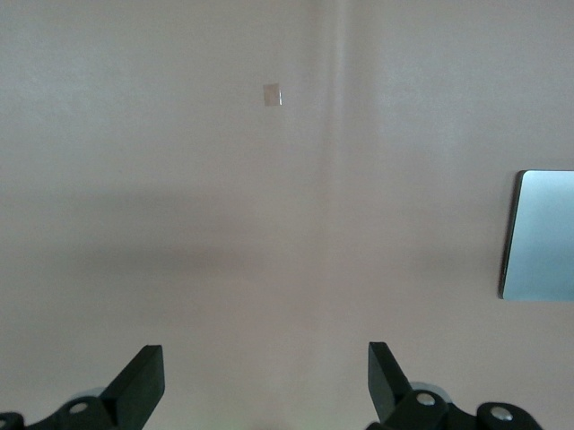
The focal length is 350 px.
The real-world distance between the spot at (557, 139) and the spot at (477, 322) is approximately 0.309 m.
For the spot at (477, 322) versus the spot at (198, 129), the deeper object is the spot at (477, 322).
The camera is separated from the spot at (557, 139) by 0.505 m.
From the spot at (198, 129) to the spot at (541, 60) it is 0.488 m.
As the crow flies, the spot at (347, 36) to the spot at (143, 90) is 0.291 m.
